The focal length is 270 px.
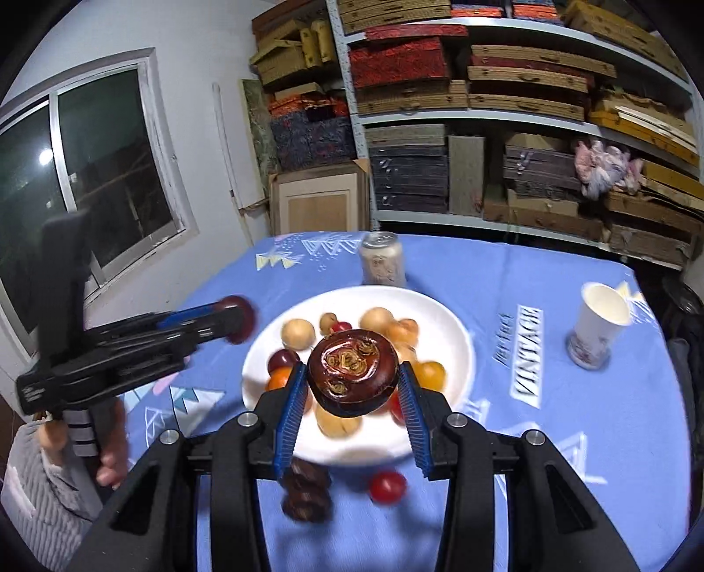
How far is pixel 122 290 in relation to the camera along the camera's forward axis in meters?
0.942

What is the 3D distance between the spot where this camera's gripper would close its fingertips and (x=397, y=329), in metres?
0.181

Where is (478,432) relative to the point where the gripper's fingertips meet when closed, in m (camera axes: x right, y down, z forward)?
(0.037, 0.004, -0.061)

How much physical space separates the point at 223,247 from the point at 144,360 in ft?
4.858

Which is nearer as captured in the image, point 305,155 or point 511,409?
point 511,409

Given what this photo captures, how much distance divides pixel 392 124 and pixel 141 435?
1.441 metres

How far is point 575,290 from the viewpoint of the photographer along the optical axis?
33.7 cm

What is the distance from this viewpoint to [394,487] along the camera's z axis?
6.84 inches

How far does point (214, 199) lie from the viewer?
127.5 cm

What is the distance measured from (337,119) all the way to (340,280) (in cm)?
119.3

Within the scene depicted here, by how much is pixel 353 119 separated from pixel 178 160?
914 millimetres

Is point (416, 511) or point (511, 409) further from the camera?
point (511, 409)

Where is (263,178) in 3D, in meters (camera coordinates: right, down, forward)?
(-0.557, -0.753, 1.496)

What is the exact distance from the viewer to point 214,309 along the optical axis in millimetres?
204

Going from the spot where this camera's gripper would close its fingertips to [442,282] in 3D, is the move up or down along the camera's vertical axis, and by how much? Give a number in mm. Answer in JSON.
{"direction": "up", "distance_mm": 66}

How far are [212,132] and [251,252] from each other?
3.419 feet

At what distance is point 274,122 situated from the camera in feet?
4.509

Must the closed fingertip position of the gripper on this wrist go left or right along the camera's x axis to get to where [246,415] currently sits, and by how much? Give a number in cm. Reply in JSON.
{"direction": "left", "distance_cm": 3.5}

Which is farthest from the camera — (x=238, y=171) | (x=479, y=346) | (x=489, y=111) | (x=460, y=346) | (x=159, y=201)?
(x=238, y=171)

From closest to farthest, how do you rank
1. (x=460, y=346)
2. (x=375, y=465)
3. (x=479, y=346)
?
(x=375, y=465)
(x=460, y=346)
(x=479, y=346)

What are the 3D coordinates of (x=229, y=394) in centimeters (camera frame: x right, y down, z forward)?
(-15.9, 12.1, 30.6)

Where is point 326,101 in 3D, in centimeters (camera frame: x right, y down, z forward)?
(-17.9, -131.4, 143.2)

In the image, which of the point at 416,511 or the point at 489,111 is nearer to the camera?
the point at 416,511

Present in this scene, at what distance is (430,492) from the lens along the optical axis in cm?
18.2

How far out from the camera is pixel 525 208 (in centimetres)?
98.9

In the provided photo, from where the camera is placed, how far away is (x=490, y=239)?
1178 mm

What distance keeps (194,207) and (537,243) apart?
5.632ft
